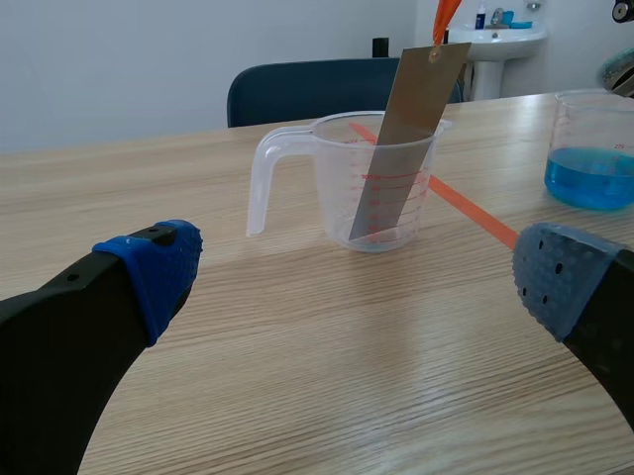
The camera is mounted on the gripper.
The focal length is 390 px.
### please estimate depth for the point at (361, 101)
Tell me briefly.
Somewhere near 0.719 m.

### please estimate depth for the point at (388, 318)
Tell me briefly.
Somewhere near 0.232 m.

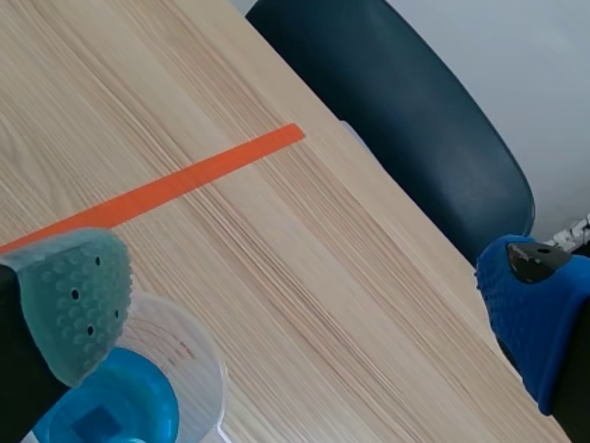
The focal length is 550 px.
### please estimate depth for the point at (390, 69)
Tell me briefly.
Somewhere near 0.645 m.

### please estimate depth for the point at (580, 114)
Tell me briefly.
Somewhere near 1.486 m.

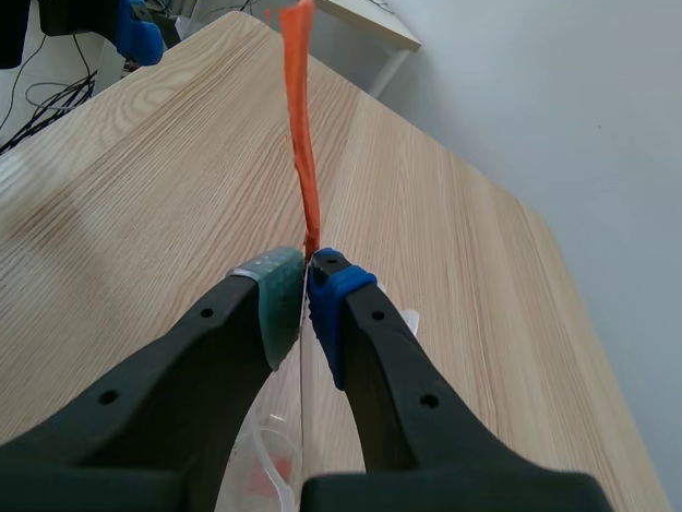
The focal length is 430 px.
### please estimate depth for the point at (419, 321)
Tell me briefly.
Somewhere near 0.362 m.

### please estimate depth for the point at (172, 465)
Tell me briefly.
Somewhere near 0.070 m.

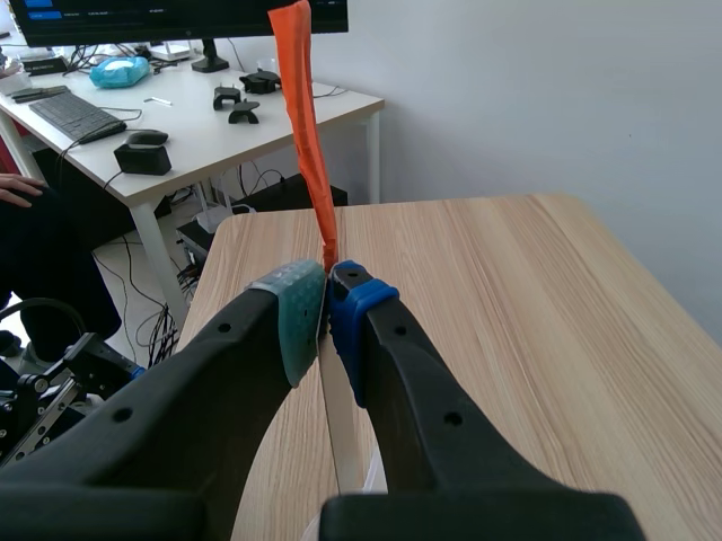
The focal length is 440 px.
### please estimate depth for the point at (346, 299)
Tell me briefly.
Somewhere near 0.104 m.

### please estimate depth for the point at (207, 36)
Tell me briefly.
Somewhere near 1.159 m.

